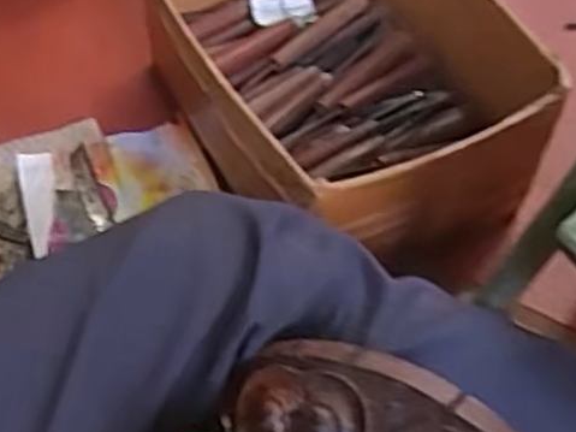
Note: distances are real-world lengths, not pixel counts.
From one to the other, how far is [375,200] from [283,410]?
0.223m

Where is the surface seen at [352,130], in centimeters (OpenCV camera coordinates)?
(5.1, -7.3, 72.7)

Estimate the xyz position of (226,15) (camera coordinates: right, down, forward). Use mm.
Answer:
(-60, -196, 810)

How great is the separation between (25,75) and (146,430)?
1.805 ft

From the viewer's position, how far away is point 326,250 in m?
0.495

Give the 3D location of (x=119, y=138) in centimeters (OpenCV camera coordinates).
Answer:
(-16.0, -7.3, 78.5)

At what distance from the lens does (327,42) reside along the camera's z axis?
0.786m

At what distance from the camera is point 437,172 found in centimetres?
61.3

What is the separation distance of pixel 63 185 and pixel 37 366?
1.194 feet

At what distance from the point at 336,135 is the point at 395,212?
4.43 inches

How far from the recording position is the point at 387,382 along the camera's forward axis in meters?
0.411

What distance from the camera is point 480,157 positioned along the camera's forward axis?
2.070ft

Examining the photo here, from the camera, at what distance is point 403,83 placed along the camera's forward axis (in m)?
0.757

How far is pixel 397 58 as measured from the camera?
0.772m

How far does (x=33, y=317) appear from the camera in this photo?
422 millimetres

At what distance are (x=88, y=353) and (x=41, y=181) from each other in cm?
36.6

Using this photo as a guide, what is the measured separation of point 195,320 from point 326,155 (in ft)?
1.033

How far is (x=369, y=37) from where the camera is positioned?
0.788 m
